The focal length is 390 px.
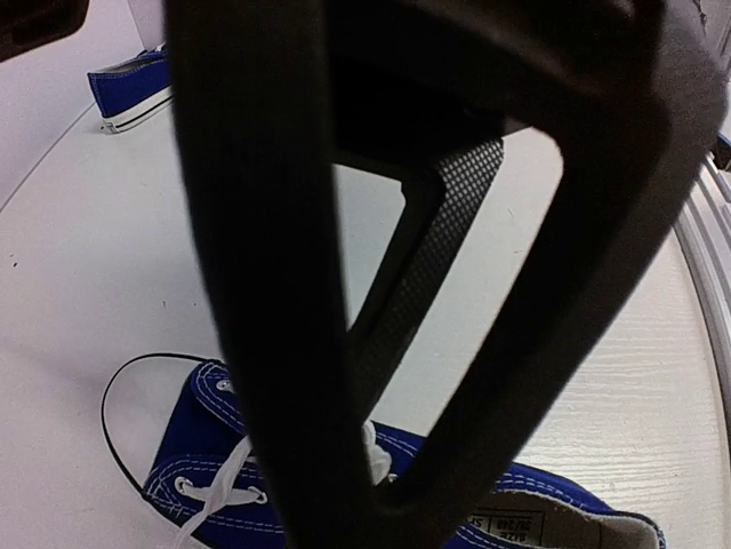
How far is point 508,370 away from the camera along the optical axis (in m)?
0.039

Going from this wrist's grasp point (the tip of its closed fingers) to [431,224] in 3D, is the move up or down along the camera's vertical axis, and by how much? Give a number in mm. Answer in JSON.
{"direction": "up", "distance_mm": 60}

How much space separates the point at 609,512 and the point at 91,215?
1.362 feet

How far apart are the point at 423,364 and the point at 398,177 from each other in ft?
0.478

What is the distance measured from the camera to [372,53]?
0.036 meters

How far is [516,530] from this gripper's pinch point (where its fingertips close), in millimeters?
98

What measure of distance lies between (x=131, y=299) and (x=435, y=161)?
0.247 metres

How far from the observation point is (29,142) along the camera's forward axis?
1.334ft

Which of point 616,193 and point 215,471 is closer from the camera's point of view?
point 616,193

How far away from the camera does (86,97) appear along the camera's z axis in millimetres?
503

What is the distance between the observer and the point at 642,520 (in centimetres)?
8.2

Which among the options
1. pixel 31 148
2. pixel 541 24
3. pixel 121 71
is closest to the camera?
pixel 541 24

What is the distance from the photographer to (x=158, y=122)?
0.390 metres

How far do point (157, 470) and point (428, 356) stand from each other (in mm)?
149

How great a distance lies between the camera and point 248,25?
0.029m

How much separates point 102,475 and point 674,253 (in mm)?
419

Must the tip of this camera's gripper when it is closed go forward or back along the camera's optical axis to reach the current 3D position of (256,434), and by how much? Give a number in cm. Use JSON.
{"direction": "back", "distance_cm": 5.2}

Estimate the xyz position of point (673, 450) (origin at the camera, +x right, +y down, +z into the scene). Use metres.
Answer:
(0.180, 0.104, 0.152)

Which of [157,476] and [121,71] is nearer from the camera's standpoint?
[157,476]

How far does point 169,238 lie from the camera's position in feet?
0.904

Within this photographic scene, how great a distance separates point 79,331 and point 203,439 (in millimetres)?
164

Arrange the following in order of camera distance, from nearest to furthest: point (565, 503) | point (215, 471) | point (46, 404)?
1. point (565, 503)
2. point (215, 471)
3. point (46, 404)

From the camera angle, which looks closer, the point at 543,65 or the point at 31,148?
the point at 543,65

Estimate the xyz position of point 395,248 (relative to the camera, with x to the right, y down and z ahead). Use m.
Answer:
(0.009, -0.004, 0.083)

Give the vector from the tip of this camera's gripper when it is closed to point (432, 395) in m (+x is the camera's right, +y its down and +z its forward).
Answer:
(0.039, 0.015, 0.099)

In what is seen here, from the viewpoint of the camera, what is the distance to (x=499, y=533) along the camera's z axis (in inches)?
5.16

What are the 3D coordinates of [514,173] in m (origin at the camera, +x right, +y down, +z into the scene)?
(0.128, -0.075, 0.290)
